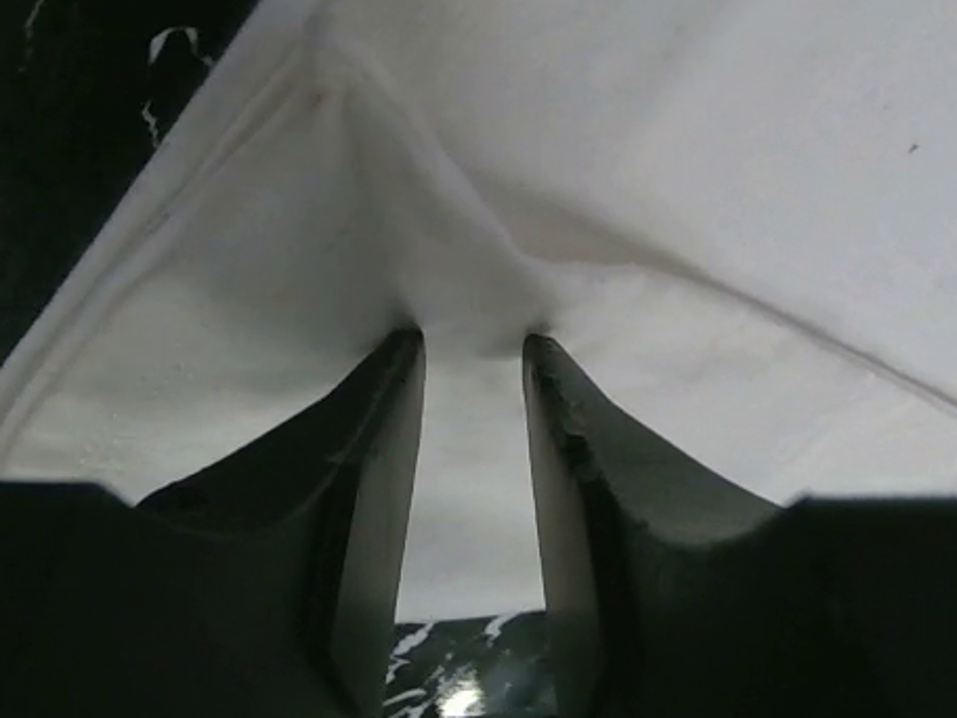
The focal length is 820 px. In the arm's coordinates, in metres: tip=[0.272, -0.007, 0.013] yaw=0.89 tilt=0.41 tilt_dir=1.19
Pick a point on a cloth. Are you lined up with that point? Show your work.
Cloth: pixel (708, 57)
Spot straight below the gripper: (457, 336)
Offset right in the image ≈ 0.043 m
Offset up in the image ≈ 0.049 m
Image right, in the arm's axes = (cos(yaw), sin(yaw)) = (cos(0.89), sin(0.89)) = (0.629, 0.777)
Image up, in the arm's axes = (-sin(yaw), cos(yaw)) = (-0.777, 0.629)
Move = offset right · image right + offset up · image up = 0.043 · (0.629, 0.777) + 0.049 · (-0.777, 0.629) = (-0.011, 0.064) m
Target = tip + move = (0.272, -0.007) + (-0.011, 0.064) = (0.261, 0.057) m
Distance to move = √((-0.011)² + 0.064²) = 0.065 m
Lined up (within 0.02 m)? 0.065 ≥ 0.02, so no
